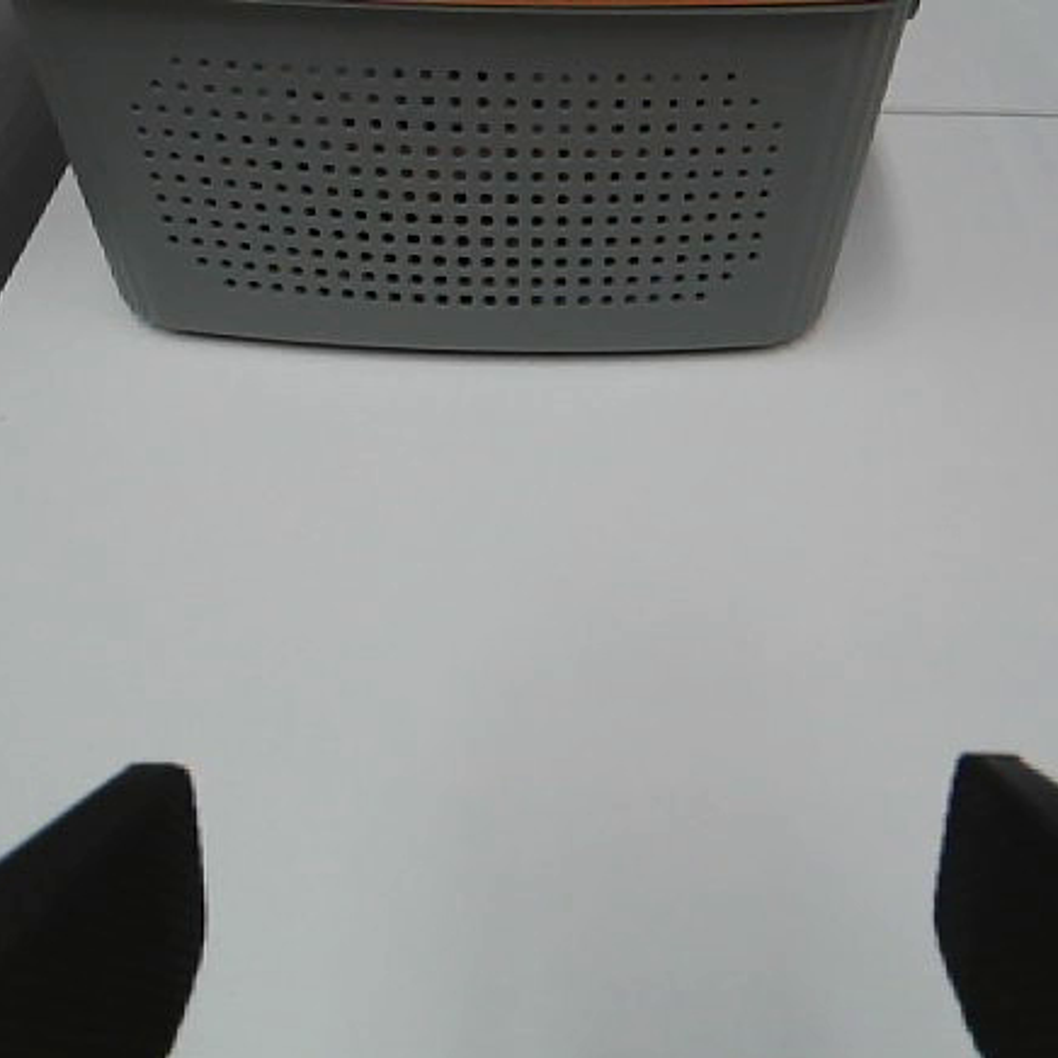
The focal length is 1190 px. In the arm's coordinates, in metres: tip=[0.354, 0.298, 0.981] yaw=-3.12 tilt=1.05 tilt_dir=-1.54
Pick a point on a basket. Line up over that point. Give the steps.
Basket: at (476, 219)
Spot straight below the gripper: below the picture
Gap right in the picture: about -0.035 m
Gap up in the picture: about 0.350 m
Picture right, in the arm's axes = (cos(yaw), sin(yaw)) = (cos(-3.12), sin(-3.12)) = (-1.000, -0.022)
Picture up, in the arm's axes = (-sin(yaw), cos(yaw)) = (0.022, -1.000)
Move = gap right * picture right + gap up * picture up = -0.035 * (-1.000, -0.022) + 0.350 * (0.022, -1.000) = (0.043, -0.349) m
Goal = tip + move = (0.354, 0.298) + (0.043, -0.349) = (0.397, -0.051) m
Length of the move = sqrt(0.043^2 + (-0.349)^2) = 0.352 m
Lined up before moving (within 0.02 m)? 0.352 >= 0.02, so no
